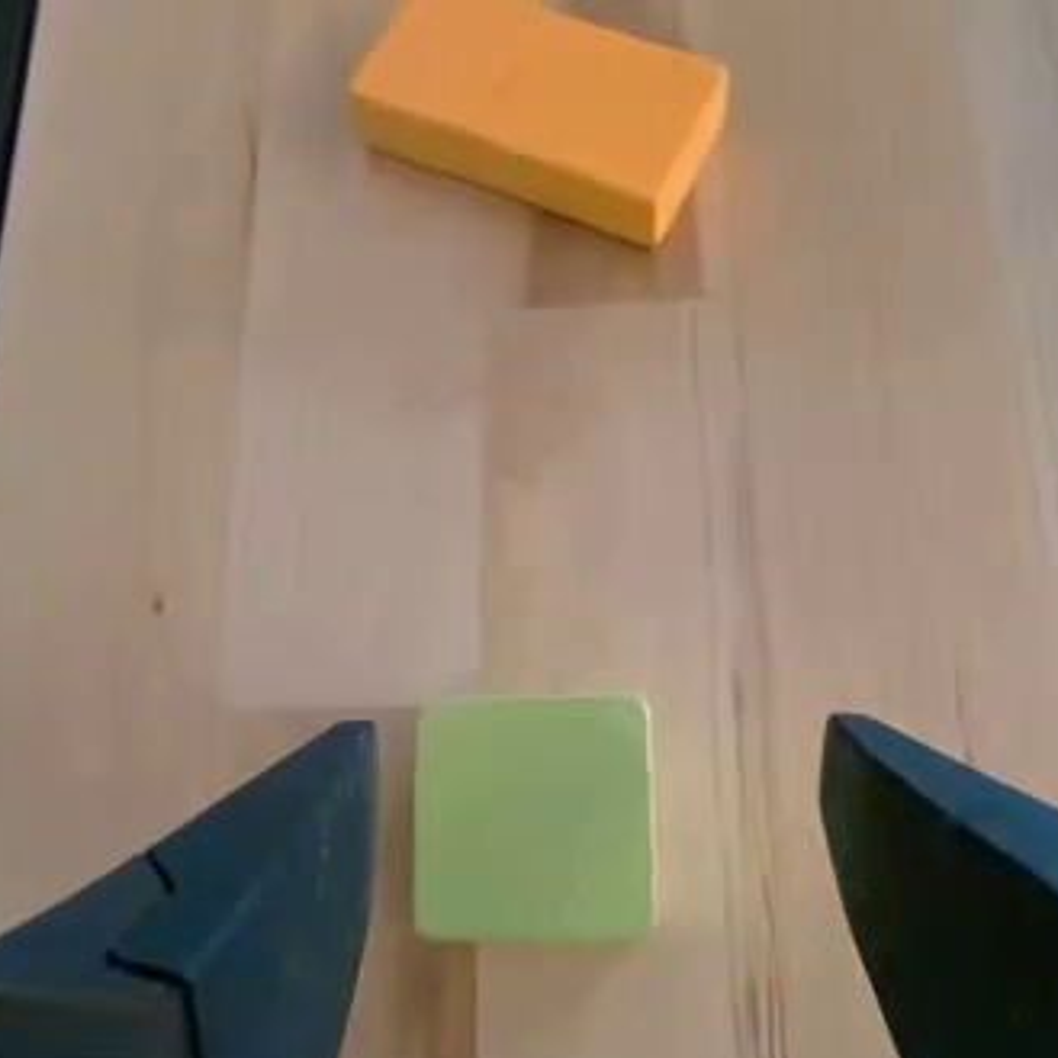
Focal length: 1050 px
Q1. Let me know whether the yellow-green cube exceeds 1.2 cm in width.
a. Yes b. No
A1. a.

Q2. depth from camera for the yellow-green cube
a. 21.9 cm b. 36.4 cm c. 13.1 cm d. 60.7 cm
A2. c.

